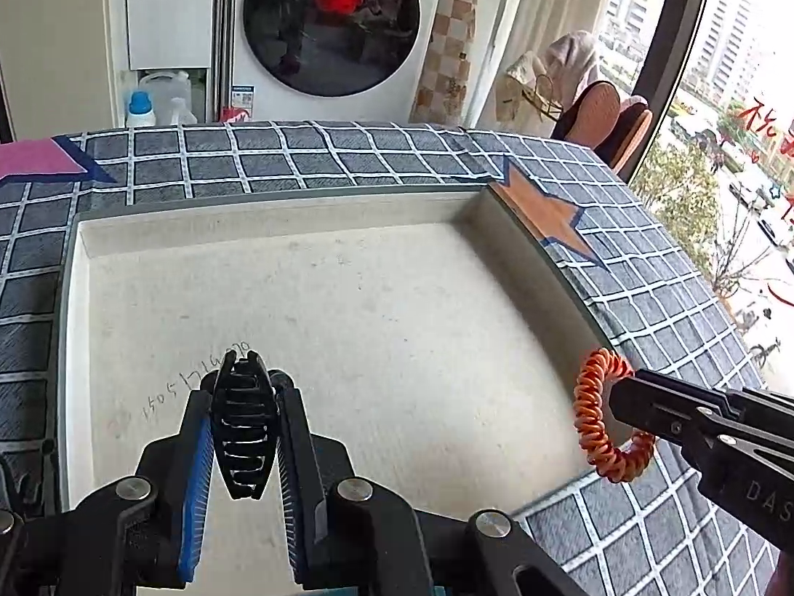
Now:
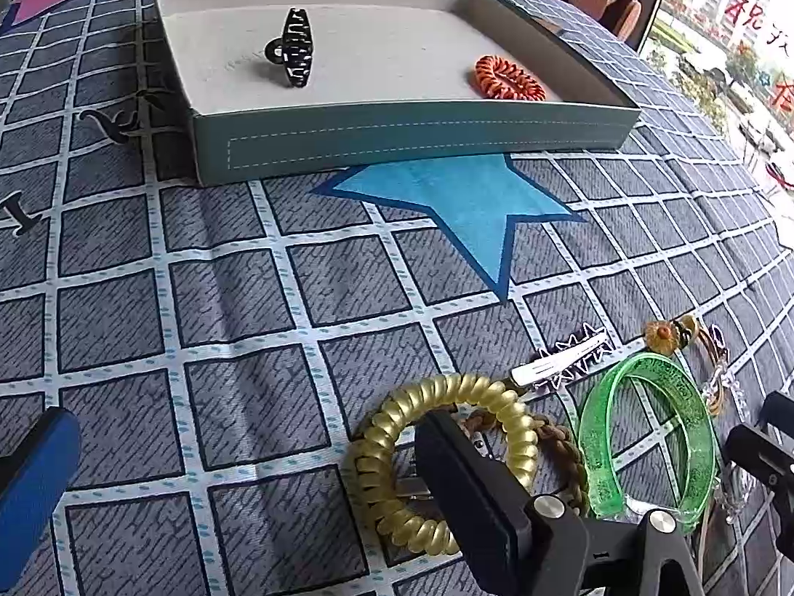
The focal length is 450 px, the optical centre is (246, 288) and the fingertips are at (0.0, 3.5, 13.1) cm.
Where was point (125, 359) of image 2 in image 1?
out of view
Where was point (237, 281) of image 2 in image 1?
out of view
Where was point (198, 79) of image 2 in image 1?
[109, 426]
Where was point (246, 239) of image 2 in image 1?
out of view
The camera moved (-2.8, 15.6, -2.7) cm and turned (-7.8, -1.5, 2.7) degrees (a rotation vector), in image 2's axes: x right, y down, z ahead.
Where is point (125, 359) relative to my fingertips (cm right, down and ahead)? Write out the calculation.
Same point in image 1: out of view, so can't triangulate
Depth ≈ 13.9 cm
Right of the camera ≈ -3.9 cm
Down from the camera ≈ 2.3 cm
Offset = (right, down, depth) - fingertips = (-3.9, 2.3, 13.9) - (0.0, 3.5, 13.1) = (-3.9, -1.2, 0.8) cm
If I closed now, would that point be between the fingertips? maybe
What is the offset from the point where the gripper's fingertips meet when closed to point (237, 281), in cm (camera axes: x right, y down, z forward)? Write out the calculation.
Same point in image 1: out of view, so can't triangulate
Depth ≈ 15.4 cm
Right of the camera = (x - centre x) × depth / focal length = (237 - 246) × 15.4 / 450 = -0.3 cm
Down from the camera = (y - centre y) × depth / focal length = (281 - 288) × 15.4 / 450 = -0.2 cm
Offset = (right, down, depth) - fingertips = (-0.3, -0.2, 15.4) - (0.0, 3.5, 13.1) = (-0.3, -3.7, 2.3) cm
If I closed now, would that point be between the fingertips? no
